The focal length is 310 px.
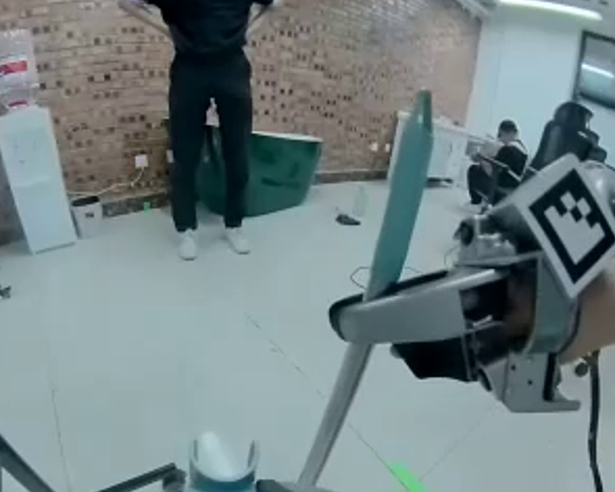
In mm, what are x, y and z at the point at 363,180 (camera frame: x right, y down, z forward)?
(577, -672, 3405)

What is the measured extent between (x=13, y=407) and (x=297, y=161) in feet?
6.688

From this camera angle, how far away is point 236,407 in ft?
2.539

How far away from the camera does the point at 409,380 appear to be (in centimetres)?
100.9

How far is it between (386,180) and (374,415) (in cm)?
306.6

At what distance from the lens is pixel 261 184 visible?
2011mm

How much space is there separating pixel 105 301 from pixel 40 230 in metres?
0.727

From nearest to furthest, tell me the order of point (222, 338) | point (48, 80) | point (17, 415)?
point (17, 415)
point (222, 338)
point (48, 80)

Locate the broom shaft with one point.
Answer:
(336, 411)

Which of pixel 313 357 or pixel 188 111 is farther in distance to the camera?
pixel 188 111

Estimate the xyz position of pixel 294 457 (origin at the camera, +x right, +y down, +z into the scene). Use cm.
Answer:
(-0.5, 52.0, 67.3)

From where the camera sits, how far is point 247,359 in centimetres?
95.2

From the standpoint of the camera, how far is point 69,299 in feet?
3.429

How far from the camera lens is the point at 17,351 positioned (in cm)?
74.0

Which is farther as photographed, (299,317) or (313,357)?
(299,317)

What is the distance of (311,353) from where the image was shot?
1.037 metres

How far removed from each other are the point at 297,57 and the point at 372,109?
3.314 feet

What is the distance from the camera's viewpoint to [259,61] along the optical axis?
221.4 cm
